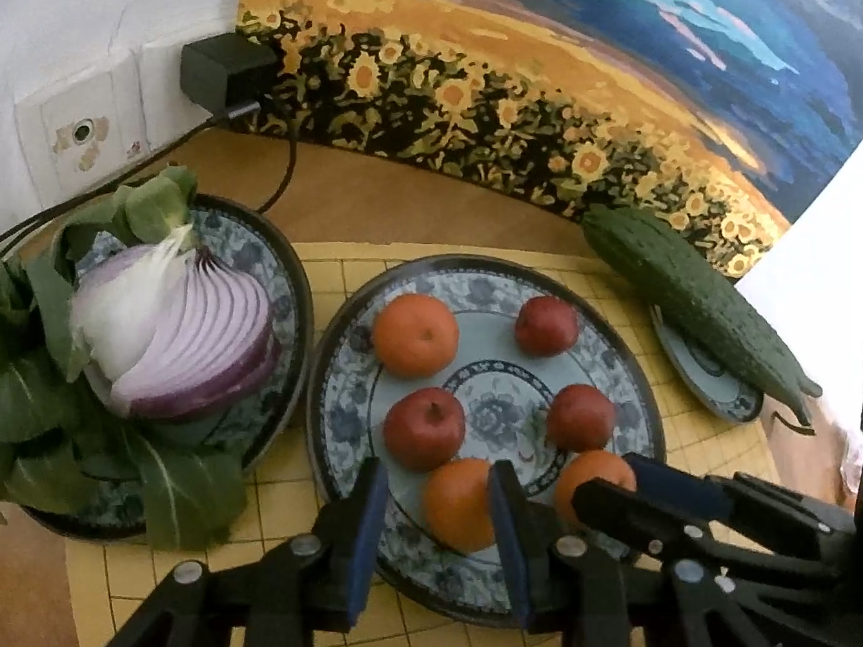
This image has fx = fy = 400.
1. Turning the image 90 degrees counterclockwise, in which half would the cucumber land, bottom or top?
Top.
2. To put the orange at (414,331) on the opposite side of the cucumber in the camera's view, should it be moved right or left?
Right.
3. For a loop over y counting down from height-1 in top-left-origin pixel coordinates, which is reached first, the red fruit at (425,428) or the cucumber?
The red fruit.
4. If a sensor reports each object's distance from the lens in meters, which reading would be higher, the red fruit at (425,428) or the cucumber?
The cucumber.
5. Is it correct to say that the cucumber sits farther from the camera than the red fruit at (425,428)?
Yes.
